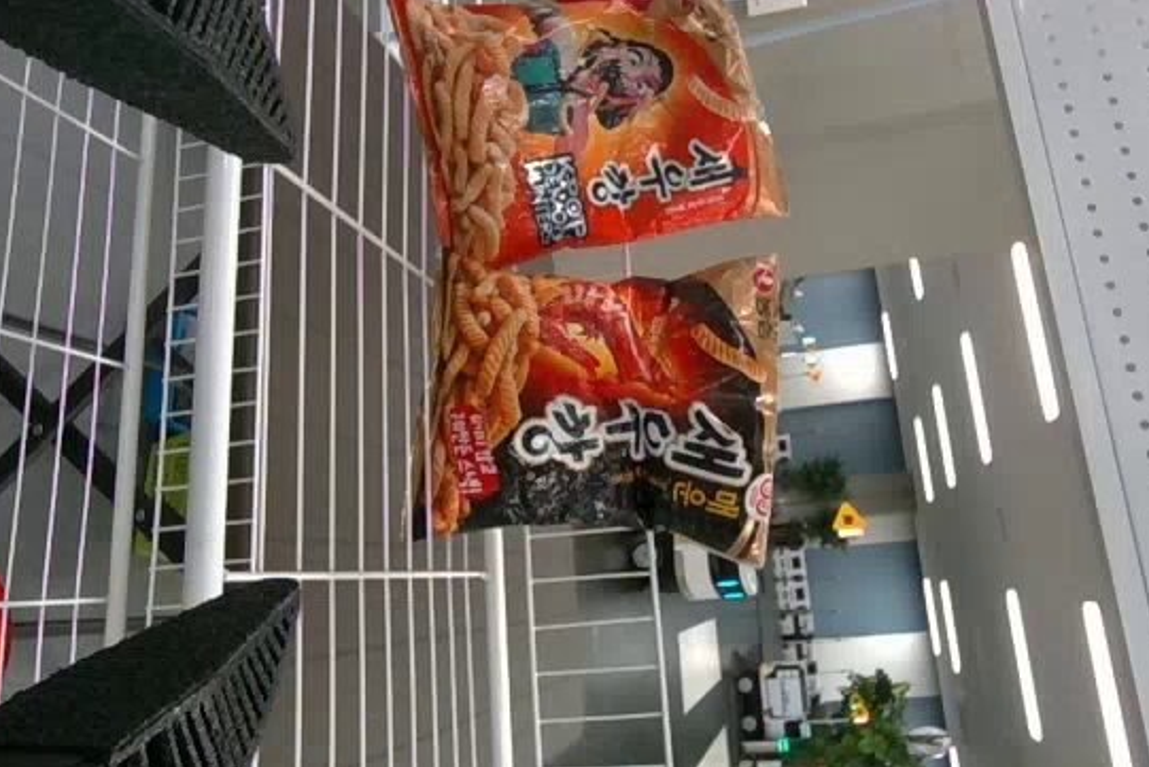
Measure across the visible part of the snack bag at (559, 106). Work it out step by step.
True size: about 19.5 cm
Edges: (424, 132), (747, 72)
Apparent size = sqrt((747 - 424)^2 + (132 - 72)^2) = 329 px
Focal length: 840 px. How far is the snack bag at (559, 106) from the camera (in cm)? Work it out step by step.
Distance = focal length * true size / apparent size = 840 * 19.5 / 329 = 49.8 cm
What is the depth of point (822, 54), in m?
1.691
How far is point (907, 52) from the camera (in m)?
1.650
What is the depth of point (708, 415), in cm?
44.9
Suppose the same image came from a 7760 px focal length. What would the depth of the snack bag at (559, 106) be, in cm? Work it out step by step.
Distance = focal length * true size / apparent size = 7760 * 19.5 / 329 = 459.9 cm
